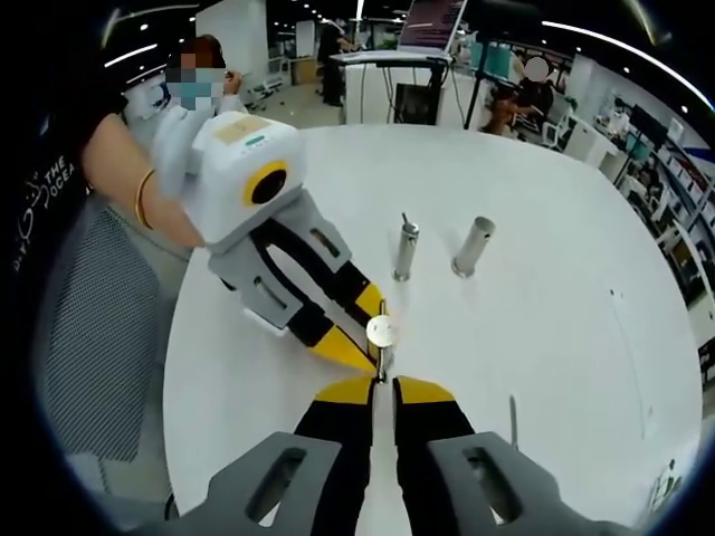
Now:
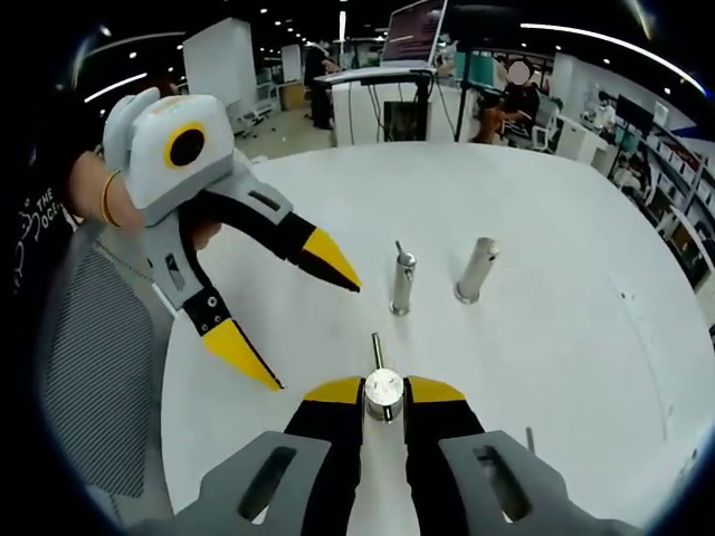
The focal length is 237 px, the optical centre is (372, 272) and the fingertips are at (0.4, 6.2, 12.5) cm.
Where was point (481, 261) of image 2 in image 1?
[478, 239]
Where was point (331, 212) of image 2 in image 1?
[338, 184]
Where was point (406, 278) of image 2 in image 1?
[409, 245]
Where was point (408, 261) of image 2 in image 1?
[412, 230]
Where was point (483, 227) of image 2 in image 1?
[482, 209]
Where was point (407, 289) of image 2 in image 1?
[409, 256]
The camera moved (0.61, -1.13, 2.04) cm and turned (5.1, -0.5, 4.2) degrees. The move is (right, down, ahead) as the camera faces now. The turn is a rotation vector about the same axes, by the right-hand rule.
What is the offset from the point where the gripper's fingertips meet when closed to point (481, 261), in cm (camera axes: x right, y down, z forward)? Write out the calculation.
Same point in image 1: (478, 239)
Lens distortion: too large to triangulate
Estimated depth ≈ 17.1 cm
Right of the camera ≈ 8.5 cm
Down from the camera ≈ -0.9 cm
Offset = (right, down, depth) − fingertips = (8.5, -0.9, 17.1) − (0.4, 6.2, 12.5) = (8.1, -7.1, 4.6) cm
Between the fingers? no
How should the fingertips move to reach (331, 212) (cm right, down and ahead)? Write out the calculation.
Same point in image 1: (338, 184)
Lens distortion: small
Corrected for the turn = (338, 184) rotated by (-5.1, 0.5, -4.2) degrees = (336, 210)
Shift in x = 336 − 331 = 5 px, too small to triangulate
Estimated depth ≈ 30.2 cm
Right of the camera ≈ -5.5 cm
Down from the camera ≈ -7.9 cm
Offset = (right, down, depth) − fingertips = (-5.5, -7.9, 30.2) − (0.4, 6.2, 12.5) = (-5.9, -14.1, 17.7) cm
Between the fingers? no
